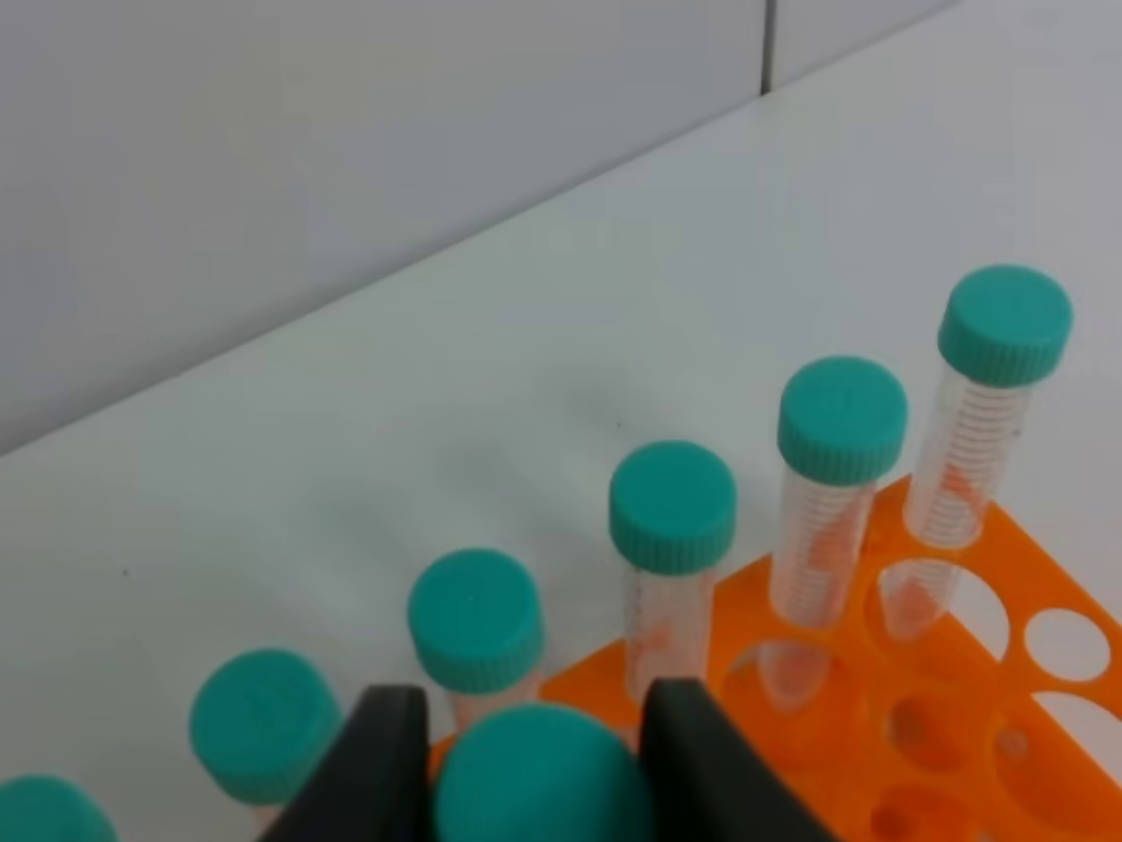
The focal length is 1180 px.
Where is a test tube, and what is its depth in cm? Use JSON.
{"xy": [538, 813], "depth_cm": 10.2}
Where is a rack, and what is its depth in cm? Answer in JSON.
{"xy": [966, 788], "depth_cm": 23.2}
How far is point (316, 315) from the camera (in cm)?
40.0
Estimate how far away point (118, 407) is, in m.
0.382
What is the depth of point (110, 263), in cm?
35.2
